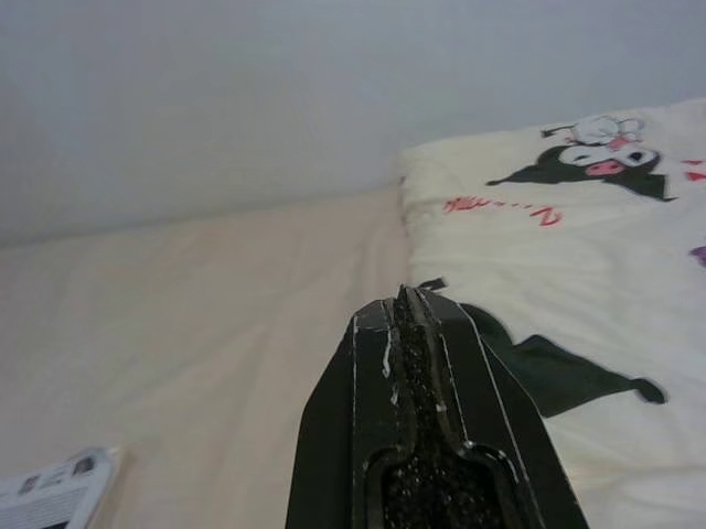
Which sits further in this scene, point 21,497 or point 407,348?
point 21,497

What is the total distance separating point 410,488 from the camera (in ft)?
0.194

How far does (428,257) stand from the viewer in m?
0.432

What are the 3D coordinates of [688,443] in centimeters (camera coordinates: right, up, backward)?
(15.3, -8.2, -21.1)

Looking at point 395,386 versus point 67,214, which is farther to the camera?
point 67,214

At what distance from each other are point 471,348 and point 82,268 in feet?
2.825

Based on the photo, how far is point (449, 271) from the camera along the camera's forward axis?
394mm

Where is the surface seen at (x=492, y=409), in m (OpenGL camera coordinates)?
(0.018, -0.020, -0.063)

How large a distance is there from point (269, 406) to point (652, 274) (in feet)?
1.018

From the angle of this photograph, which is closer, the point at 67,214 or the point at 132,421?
the point at 132,421

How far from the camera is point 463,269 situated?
1.280ft

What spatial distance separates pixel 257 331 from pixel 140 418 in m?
0.134

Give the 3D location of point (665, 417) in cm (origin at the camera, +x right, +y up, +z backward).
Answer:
(15.1, -7.5, -22.5)

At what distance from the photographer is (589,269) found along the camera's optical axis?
35.0cm

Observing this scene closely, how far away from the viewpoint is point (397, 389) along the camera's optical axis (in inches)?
2.70

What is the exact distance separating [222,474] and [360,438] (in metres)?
0.305

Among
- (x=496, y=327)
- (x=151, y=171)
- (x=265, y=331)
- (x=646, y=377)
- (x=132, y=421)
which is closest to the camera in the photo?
(x=646, y=377)

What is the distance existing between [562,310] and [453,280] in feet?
0.302

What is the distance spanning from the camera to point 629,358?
0.866 ft

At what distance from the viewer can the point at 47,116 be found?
81.1 centimetres

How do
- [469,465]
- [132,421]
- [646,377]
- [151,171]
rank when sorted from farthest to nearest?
[151,171]
[132,421]
[646,377]
[469,465]

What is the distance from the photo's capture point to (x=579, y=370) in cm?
26.3
